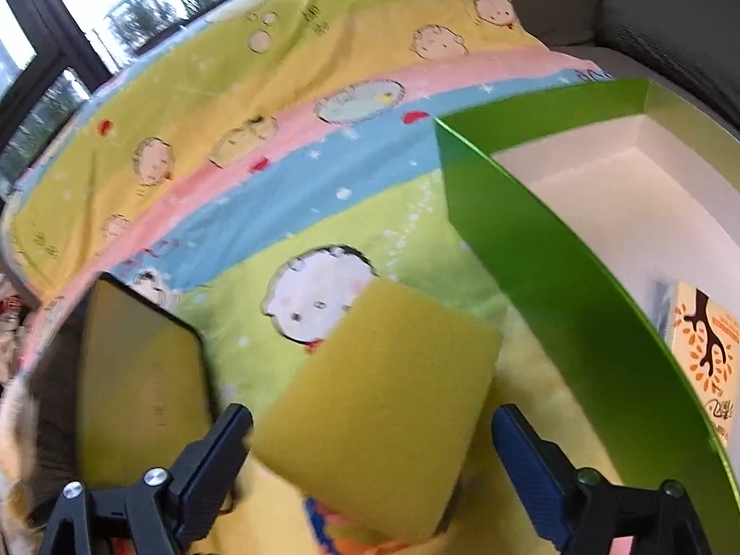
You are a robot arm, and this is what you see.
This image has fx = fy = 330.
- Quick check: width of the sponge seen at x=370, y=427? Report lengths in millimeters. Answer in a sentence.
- From the image, the width of the sponge seen at x=370, y=427 is estimated at 61 millimeters.
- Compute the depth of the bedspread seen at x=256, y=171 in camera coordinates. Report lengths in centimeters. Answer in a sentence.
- In camera coordinates, the bedspread seen at x=256, y=171 has a depth of 29.0 centimeters.
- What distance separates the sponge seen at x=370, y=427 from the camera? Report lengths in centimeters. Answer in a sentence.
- The sponge seen at x=370, y=427 is at a depth of 10.0 centimeters.
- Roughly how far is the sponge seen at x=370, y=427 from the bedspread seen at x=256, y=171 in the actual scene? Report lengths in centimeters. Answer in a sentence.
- The real-world distance between the sponge seen at x=370, y=427 and the bedspread seen at x=256, y=171 is approximately 28.7 centimeters.
